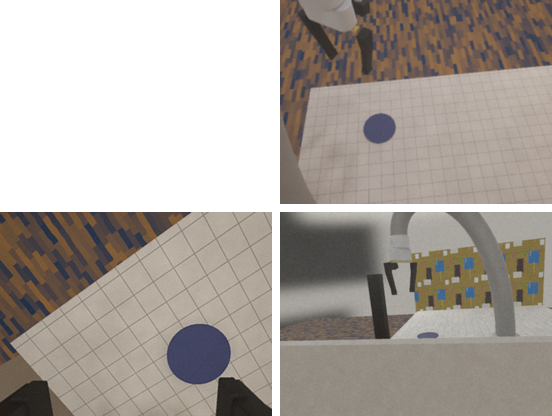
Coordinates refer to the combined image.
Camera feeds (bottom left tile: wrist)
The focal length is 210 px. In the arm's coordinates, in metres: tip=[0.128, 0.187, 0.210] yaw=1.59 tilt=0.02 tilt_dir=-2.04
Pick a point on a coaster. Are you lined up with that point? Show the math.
Coaster: at (198, 354)
Going straight down, the gripper lands at: (148, 323)
Gap right in the picture ~ 0.067 m
Gap up in the picture ~ -0.042 m
Picture right, in the arm's axes = (cos(yaw), sin(yaw)) = (cos(1.59), sin(1.59)) = (-0.019, 1.000)
Picture up, in the arm's axes = (-sin(yaw), cos(yaw)) = (-1.000, -0.019)
Move = gap right * picture right + gap up * picture up = 0.067 * (-0.019, 1.000) + (-0.042) * (-1.000, -0.019) = (0.041, 0.068) m
Goal = tip + move = (0.128, 0.187) + (0.041, 0.068) = (0.169, 0.255) m
Distance to move = sqrt(0.041**2 + 0.068**2) = 0.079 m
Lined up (within 0.02 m)? 0.079 >= 0.02, so no
